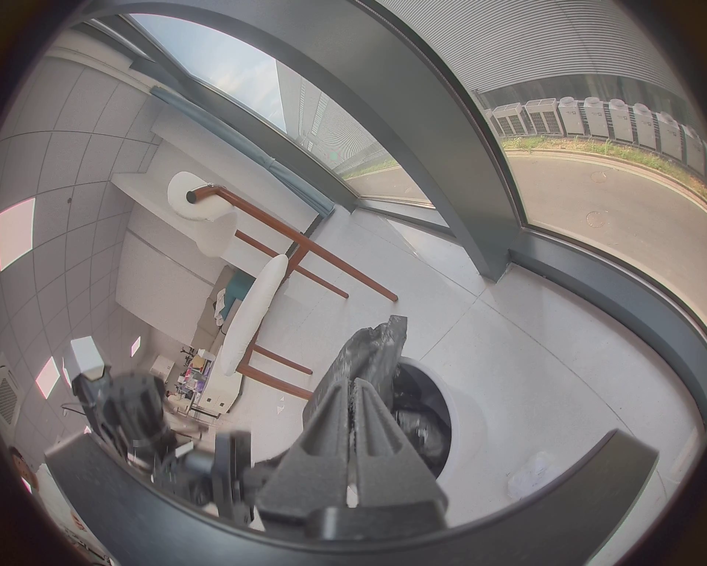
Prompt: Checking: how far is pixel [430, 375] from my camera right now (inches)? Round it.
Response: Roughly 9 in.

